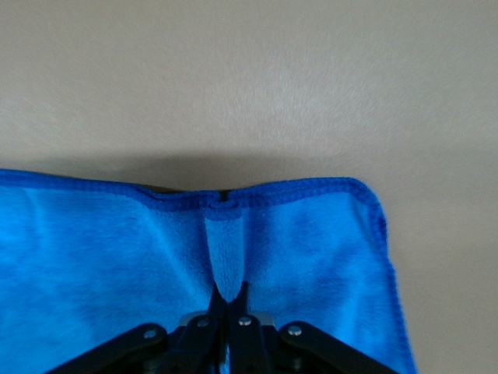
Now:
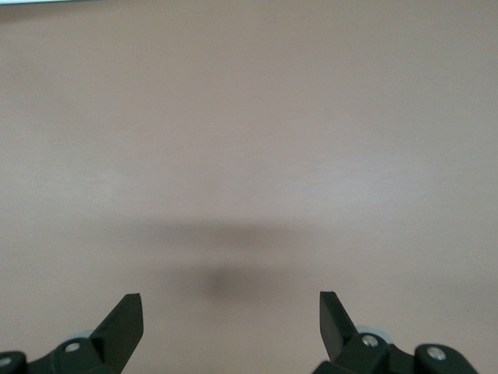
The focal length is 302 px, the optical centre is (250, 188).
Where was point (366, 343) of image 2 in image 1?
on the gripper
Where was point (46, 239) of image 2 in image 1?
out of view
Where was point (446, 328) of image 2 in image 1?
[404, 224]
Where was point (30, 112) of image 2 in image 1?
out of view
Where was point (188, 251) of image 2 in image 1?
out of view
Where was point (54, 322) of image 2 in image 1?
out of view
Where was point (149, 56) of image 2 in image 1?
out of view
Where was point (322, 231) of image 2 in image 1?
[140, 31]
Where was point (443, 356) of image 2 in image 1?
on the gripper
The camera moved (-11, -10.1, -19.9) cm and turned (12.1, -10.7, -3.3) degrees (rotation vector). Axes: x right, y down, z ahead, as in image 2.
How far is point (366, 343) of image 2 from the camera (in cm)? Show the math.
Same point in image 1: it moves with the camera, so can't triangulate
Depth by eye ~ 10.3 cm
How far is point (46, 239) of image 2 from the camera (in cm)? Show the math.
Same point in image 1: out of view, so can't triangulate
Depth by eye ~ 42.9 cm
